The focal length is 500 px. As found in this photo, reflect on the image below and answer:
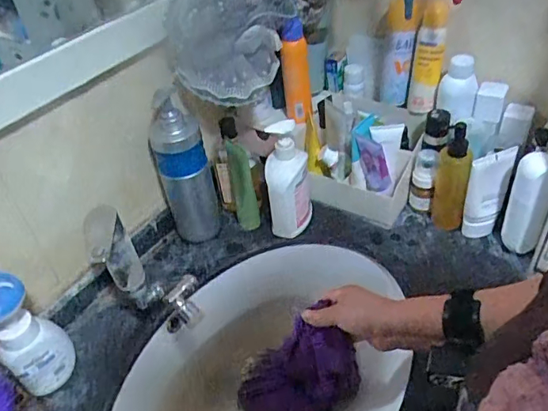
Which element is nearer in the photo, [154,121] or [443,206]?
[154,121]

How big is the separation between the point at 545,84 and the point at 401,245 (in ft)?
1.050

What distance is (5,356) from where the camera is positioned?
1.952 feet

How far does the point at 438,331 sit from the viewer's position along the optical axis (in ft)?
1.698

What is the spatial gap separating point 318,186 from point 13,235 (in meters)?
0.459

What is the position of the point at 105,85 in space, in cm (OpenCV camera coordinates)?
(-23.0, -16.4, 68.4)

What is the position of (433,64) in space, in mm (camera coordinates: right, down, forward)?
(251, -222, 788)

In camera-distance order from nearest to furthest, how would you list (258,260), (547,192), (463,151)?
1. (547,192)
2. (463,151)
3. (258,260)

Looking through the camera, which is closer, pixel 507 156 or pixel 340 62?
pixel 507 156

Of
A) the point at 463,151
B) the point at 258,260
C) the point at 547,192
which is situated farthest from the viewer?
the point at 258,260

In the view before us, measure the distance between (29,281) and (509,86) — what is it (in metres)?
0.742

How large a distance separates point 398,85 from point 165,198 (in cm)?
43.4

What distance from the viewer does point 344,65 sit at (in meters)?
0.890

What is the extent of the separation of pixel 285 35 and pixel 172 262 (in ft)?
1.314

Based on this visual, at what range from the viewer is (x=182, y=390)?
836mm

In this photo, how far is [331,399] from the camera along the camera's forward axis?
692mm

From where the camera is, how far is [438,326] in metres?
0.519

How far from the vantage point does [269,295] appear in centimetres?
85.9

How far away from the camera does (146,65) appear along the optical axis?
0.717 m

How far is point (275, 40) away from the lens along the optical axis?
743 millimetres

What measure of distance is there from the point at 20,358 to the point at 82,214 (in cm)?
21.7

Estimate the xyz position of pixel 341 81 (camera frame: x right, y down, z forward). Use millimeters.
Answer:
(123, -225, 912)
